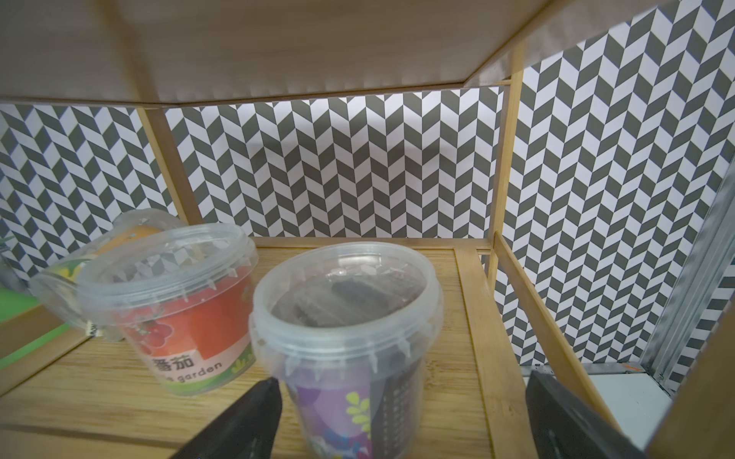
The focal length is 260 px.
**Along the gripper's pointing direction, how far is the fingertip plane from the red tomato tub located at (179,318)? Use inches.**
1.0

**How far sideways must you move the gripper to be aligned with the red tomato tub located at (179,318)? Use inches.**
left by 3.7

